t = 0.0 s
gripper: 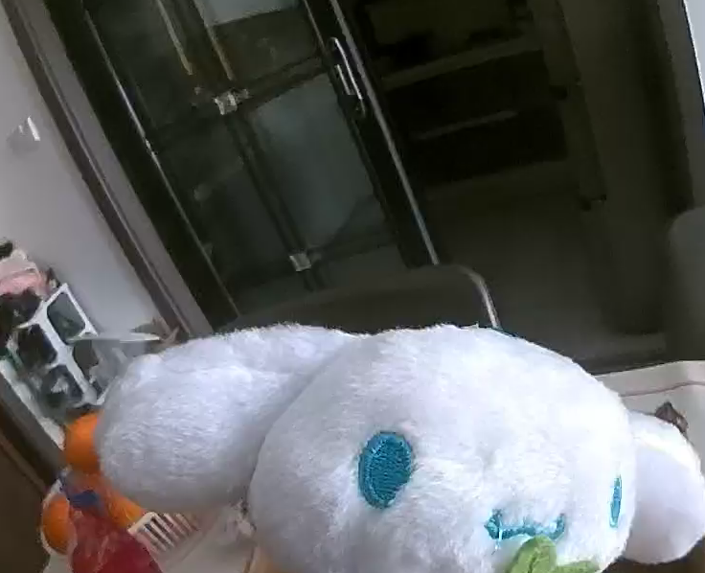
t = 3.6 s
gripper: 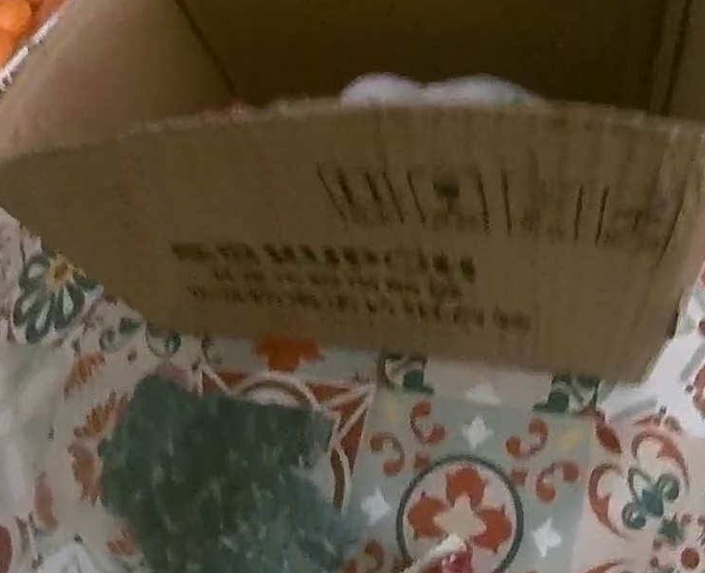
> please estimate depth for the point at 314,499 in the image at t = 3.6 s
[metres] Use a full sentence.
The point at 314,499 in the image at t = 3.6 s is at a depth of 0.21 meters.
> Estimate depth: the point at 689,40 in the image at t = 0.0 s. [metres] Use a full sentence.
The z-distance from the camera to the point at 689,40 in the image at t = 0.0 s is 1.01 meters.
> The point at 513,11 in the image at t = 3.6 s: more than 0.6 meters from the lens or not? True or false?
False.
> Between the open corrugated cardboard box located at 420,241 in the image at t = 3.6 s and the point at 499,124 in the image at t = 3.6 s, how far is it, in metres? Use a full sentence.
The estimated distance from the open corrugated cardboard box located at 420,241 in the image at t = 3.6 s to the point at 499,124 in the image at t = 3.6 s is 0.05 meters.
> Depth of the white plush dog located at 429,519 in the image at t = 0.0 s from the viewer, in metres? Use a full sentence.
Looking through the camera, the white plush dog located at 429,519 in the image at t = 0.0 s is about 0.08 meters away.
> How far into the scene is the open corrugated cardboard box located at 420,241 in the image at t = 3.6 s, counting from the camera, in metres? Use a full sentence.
The open corrugated cardboard box located at 420,241 in the image at t = 3.6 s appears at a camera distance of 0.16 meters.
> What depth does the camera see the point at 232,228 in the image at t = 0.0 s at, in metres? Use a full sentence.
From the lens, the point at 232,228 in the image at t = 0.0 s is about 1.74 meters away.
